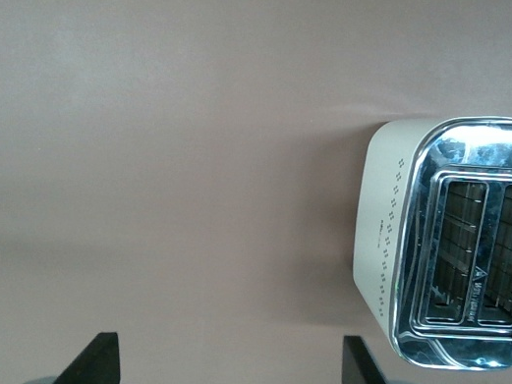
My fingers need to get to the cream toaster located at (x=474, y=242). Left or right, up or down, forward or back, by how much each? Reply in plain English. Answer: It needs 211 millimeters to the right, 4 millimeters up and 186 millimeters forward.
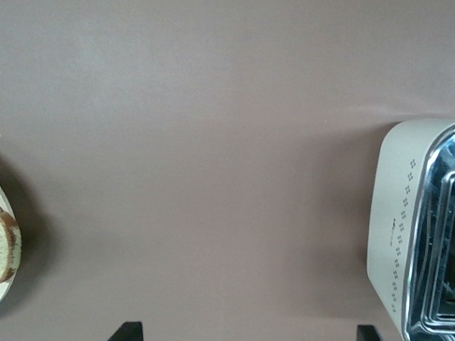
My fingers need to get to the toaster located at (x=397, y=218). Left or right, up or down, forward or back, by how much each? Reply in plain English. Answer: It needs 141 millimeters to the right, 14 millimeters up and 225 millimeters forward.
